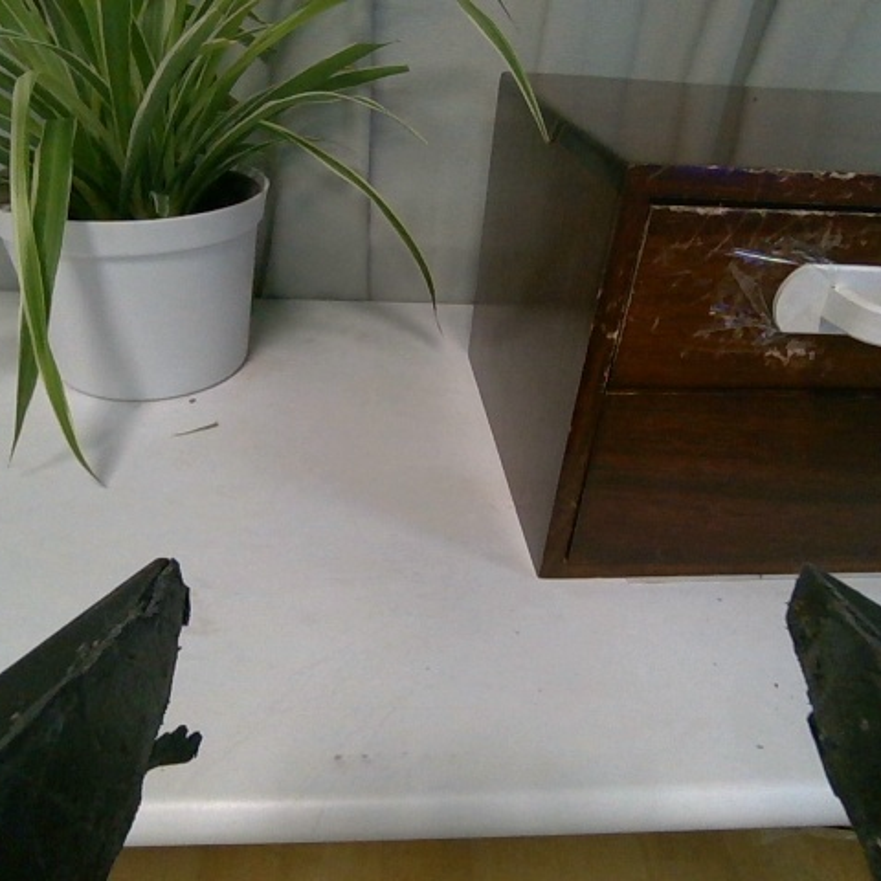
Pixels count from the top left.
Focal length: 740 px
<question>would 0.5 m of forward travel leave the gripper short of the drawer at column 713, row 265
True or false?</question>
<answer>false</answer>
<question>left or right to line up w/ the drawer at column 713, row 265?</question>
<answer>right</answer>
